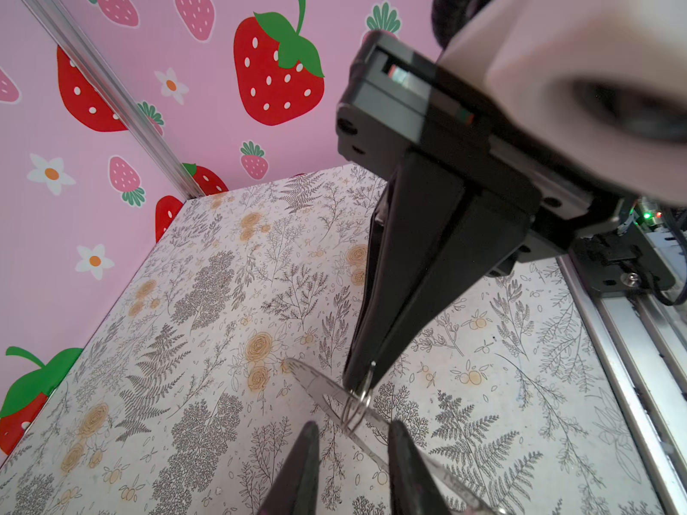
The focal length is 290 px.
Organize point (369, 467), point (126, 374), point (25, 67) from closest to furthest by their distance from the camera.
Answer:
point (369, 467)
point (126, 374)
point (25, 67)

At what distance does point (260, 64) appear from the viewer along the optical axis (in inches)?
22.00

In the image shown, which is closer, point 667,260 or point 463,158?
point 463,158

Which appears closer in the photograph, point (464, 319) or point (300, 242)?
point (464, 319)

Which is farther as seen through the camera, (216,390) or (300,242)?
(300,242)

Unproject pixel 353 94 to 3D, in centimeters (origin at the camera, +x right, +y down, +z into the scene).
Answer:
(0.3, -4.7, 9.1)

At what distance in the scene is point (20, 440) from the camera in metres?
0.429

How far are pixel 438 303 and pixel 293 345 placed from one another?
300mm

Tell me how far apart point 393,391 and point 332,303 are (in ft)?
0.452

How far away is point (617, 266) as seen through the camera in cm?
28.7

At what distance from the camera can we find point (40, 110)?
52.1cm

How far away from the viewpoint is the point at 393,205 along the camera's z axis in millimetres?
94

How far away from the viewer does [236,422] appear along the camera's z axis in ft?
1.060

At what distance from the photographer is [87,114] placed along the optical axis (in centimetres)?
59.0

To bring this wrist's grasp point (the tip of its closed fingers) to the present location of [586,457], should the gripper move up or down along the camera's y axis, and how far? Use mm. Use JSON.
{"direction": "down", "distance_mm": 92}

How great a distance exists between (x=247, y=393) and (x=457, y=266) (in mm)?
327

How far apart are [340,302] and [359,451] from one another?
166 millimetres

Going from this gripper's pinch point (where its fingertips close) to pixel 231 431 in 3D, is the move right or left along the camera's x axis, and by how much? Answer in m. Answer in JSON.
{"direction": "left", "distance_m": 0.127}

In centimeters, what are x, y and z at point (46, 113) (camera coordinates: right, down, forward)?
(-50.9, -23.1, 52.9)

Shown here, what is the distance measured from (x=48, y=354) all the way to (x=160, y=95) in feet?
1.617

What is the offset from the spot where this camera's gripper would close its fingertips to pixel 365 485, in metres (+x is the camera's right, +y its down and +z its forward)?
(0.017, 0.134, 0.155)

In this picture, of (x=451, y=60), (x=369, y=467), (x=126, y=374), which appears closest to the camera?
(x=451, y=60)

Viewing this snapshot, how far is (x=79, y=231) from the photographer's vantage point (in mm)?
545

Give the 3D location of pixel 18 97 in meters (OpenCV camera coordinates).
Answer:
(-0.520, -0.241, 0.497)

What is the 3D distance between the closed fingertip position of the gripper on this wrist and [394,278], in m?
0.050

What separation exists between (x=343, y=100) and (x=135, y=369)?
492mm

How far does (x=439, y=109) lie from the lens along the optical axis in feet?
0.299
